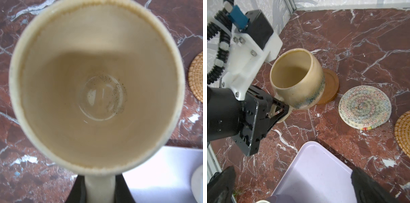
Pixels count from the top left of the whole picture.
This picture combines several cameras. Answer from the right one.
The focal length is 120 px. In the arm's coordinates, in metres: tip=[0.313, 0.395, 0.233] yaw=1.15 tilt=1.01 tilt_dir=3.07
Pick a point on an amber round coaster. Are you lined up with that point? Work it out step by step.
Amber round coaster: at (331, 86)
Going straight down, the gripper lands at: (336, 168)
Gap right in the picture ≈ 0.020 m, after correcting for the viewing angle (in raw pixels, the point is left of the landing spot)
Gap up in the picture ≈ 0.194 m
Picture right, in the arm's axes = (cos(yaw), sin(yaw)) = (cos(1.15), sin(1.15)) = (0.408, 0.913)
Picture up, in the arm's axes = (-sin(yaw), cos(yaw)) = (-0.913, 0.408)
Move = gap right × picture right + gap up × picture up = 0.020 × (0.408, 0.913) + 0.194 × (-0.913, 0.408) = (-0.169, 0.097) m
Target = tip + move = (0.313, 0.395) + (-0.169, 0.097) = (0.144, 0.492) m
Distance to move = √((-0.169)² + 0.097²) = 0.195 m
Lined up (within 0.02 m)? 0.195 ≥ 0.02, so no
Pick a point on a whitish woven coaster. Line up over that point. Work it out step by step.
Whitish woven coaster: at (364, 106)
Going straight down, the gripper lands at: (336, 168)
Gap right in the picture ≈ 0.085 m
Gap up in the picture ≈ 0.123 m
Picture right, in the arm's axes = (cos(yaw), sin(yaw)) = (cos(1.15), sin(1.15)) = (0.408, 0.913)
Picture up, in the arm's axes = (-sin(yaw), cos(yaw)) = (-0.913, 0.408)
Move = gap right × picture right + gap up × picture up = 0.085 × (0.408, 0.913) + 0.123 × (-0.913, 0.408) = (-0.078, 0.128) m
Target = tip + move = (0.313, 0.395) + (-0.078, 0.128) = (0.235, 0.523) m
Distance to move = √((-0.078)² + 0.128²) = 0.150 m
Lined up before the move (within 0.02 m)? 0.150 ≥ 0.02, so no
